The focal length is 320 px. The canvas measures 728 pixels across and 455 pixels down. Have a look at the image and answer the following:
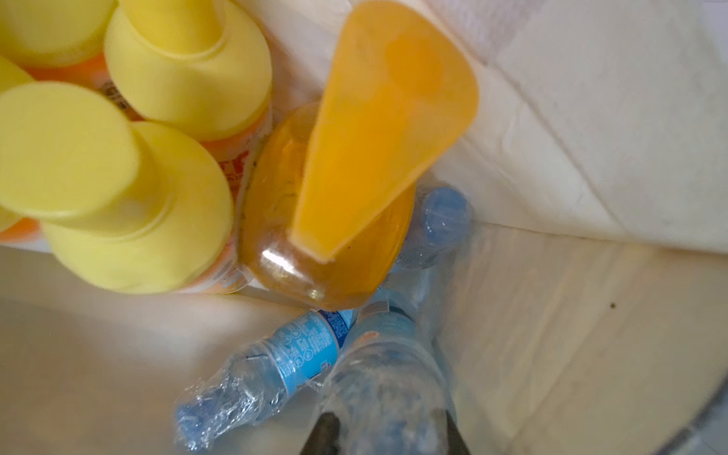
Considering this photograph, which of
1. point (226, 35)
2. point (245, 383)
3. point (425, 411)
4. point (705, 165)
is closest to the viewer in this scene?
point (705, 165)

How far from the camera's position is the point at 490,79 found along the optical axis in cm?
8.0

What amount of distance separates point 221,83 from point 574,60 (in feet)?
0.343

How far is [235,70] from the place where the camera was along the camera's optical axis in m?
0.115

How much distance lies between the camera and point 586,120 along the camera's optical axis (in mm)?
70

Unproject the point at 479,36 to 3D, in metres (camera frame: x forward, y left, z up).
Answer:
(0.074, -0.027, 0.040)

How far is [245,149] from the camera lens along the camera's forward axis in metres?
0.133

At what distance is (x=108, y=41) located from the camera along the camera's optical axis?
0.378 feet

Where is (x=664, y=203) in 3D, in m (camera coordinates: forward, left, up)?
(0.068, -0.068, 0.005)

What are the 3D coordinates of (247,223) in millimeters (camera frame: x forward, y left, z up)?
(128, 45, 1)

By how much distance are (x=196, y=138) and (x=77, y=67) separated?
0.147 feet

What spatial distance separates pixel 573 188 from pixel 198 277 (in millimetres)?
126

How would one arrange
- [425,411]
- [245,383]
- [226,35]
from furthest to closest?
[245,383]
[226,35]
[425,411]

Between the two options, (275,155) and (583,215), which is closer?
(583,215)

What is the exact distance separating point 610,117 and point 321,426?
9.5 centimetres

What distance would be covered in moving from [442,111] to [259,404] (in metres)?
0.215

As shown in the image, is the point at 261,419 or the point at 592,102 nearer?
the point at 592,102

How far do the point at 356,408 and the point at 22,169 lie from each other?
8.6 cm

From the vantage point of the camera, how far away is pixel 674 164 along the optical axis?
0.062 m

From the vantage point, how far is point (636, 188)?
71mm

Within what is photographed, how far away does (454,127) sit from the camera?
0.063 metres

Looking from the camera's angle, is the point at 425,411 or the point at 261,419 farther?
the point at 261,419

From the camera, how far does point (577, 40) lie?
0.203 ft
